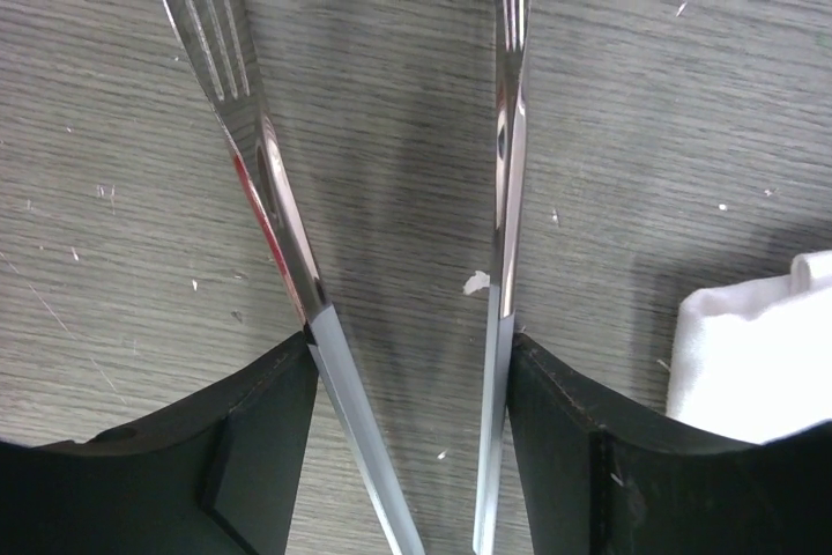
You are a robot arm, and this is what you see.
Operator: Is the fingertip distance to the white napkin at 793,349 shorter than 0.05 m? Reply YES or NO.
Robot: NO
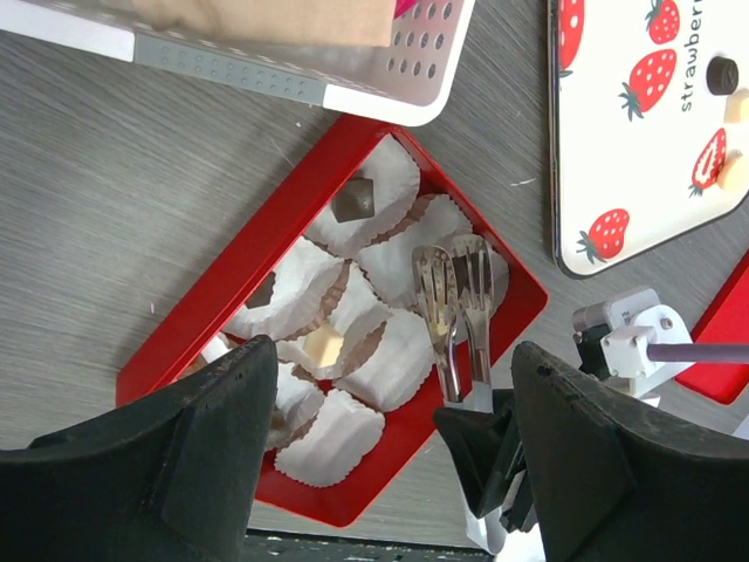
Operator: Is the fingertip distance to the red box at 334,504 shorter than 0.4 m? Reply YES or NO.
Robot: YES
